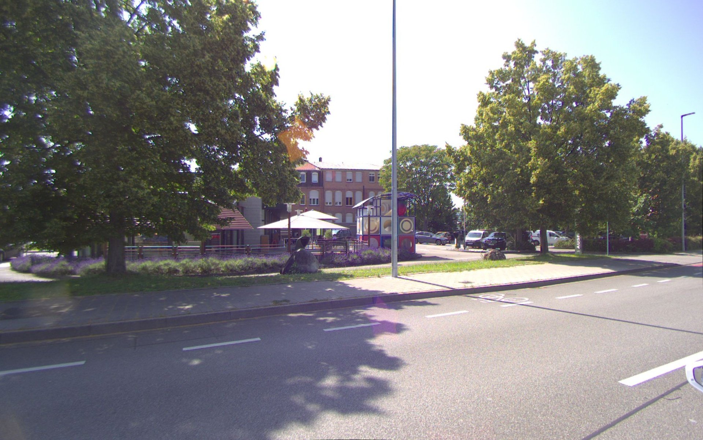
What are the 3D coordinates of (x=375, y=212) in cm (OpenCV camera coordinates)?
(148, -71, 2528)

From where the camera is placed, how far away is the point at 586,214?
1962 cm

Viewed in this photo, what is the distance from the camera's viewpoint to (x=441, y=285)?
8.95m

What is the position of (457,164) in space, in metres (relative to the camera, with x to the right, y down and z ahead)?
(6.00, -3.22, 20.95)

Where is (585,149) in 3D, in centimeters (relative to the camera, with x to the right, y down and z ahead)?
(1039, -316, 1618)

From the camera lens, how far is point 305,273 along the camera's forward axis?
1023 cm

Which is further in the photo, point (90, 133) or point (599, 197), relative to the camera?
point (599, 197)

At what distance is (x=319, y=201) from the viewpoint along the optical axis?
2798 inches

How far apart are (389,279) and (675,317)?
5676mm

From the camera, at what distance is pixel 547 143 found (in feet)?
53.4

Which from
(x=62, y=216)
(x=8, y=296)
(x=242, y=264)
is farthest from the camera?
(x=242, y=264)

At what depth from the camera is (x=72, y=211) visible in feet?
27.5

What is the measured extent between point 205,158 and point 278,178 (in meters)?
2.06

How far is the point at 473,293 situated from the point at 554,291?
2.11m

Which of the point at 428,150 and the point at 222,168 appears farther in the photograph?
the point at 428,150

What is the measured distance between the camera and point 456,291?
8903 millimetres

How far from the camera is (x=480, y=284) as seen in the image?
9.43 m

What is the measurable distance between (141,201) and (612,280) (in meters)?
12.9

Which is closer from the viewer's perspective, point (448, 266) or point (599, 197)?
point (448, 266)

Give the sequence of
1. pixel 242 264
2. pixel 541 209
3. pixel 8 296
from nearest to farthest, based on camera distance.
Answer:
pixel 8 296 < pixel 242 264 < pixel 541 209

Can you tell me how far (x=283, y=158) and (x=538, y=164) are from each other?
11.8 m

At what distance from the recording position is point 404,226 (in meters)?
24.5

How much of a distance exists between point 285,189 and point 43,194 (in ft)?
18.9
